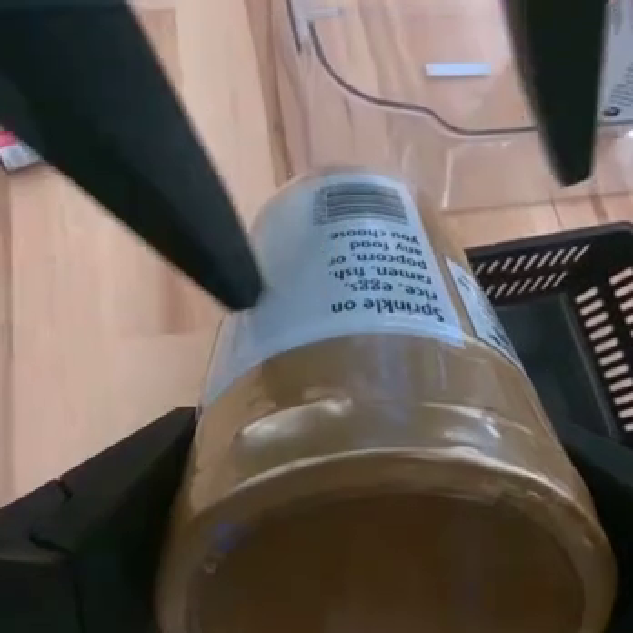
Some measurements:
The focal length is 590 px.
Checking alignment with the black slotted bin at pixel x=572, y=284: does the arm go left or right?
Right.
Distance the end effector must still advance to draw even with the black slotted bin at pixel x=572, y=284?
198mm.
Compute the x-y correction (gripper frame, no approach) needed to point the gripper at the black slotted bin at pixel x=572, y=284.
122mm to the right, 29mm down.
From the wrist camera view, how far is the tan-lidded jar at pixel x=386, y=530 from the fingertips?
43mm.
